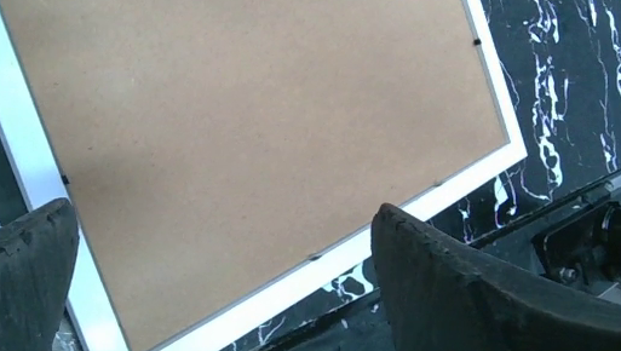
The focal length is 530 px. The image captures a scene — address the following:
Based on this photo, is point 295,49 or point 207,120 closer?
point 207,120

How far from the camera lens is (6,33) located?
202 mm

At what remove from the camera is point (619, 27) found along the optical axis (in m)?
0.56

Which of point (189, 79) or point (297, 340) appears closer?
point (189, 79)

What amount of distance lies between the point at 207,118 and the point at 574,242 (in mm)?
344

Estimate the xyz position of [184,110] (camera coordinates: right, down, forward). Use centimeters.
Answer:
(-6.3, -3.2, 25.5)

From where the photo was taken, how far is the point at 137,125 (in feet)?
0.79

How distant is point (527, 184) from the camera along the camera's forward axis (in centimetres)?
44.1

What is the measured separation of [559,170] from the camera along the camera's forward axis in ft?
1.55

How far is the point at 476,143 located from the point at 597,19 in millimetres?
243

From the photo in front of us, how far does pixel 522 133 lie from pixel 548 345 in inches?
15.76

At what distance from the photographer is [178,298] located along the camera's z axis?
247 millimetres

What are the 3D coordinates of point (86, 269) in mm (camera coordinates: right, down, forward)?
(-98, 41, 219)

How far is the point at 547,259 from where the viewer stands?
17.41 inches

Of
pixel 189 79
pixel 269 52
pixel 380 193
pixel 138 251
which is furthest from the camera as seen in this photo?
pixel 380 193

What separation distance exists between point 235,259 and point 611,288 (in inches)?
14.62

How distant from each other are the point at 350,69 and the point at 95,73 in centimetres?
15.7

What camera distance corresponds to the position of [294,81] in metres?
0.30

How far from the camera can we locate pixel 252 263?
10.75 inches

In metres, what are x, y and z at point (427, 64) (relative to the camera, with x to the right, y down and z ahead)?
(0.079, -0.076, 0.370)

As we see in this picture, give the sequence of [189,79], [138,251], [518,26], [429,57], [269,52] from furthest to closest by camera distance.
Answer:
[518,26]
[429,57]
[269,52]
[189,79]
[138,251]

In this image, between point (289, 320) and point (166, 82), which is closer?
point (166, 82)

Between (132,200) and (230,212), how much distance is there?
0.171ft
